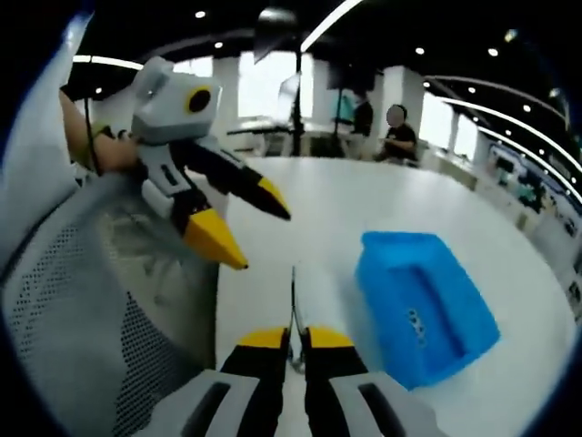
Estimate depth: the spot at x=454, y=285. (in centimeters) 16.6
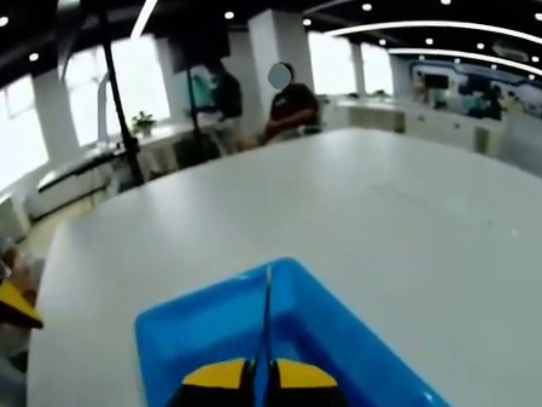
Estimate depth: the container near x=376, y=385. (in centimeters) 10.9
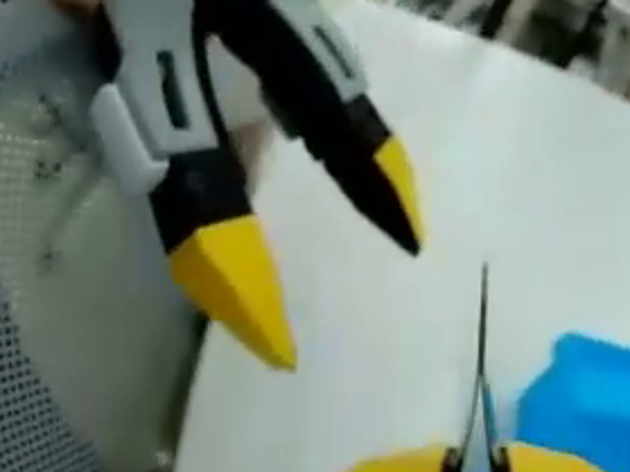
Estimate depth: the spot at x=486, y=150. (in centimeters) 40.9
